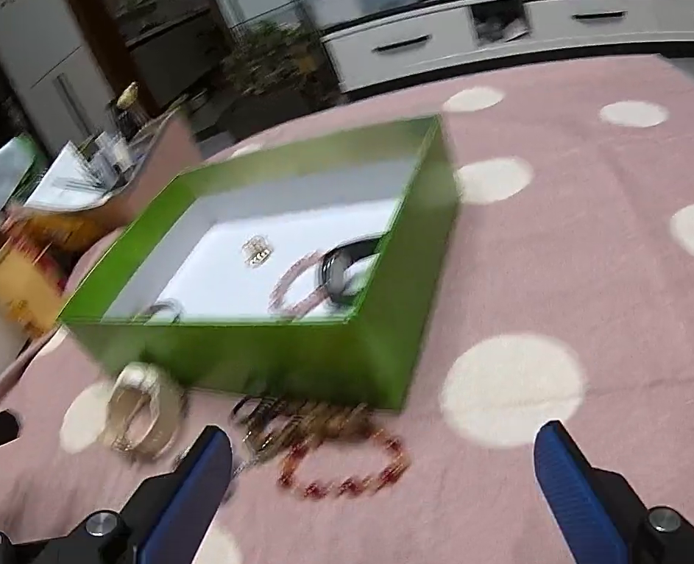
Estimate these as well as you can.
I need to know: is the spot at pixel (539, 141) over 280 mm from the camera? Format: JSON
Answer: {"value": true}
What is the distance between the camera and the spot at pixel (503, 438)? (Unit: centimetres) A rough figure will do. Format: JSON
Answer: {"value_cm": 19}
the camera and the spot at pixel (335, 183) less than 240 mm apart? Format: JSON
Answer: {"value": false}
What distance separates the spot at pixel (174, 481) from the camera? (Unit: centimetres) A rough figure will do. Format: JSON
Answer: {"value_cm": 9}
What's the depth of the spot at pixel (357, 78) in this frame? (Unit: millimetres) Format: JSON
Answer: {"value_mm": 1813}
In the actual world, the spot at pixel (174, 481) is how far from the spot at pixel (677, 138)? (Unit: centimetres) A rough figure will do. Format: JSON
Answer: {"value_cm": 44}
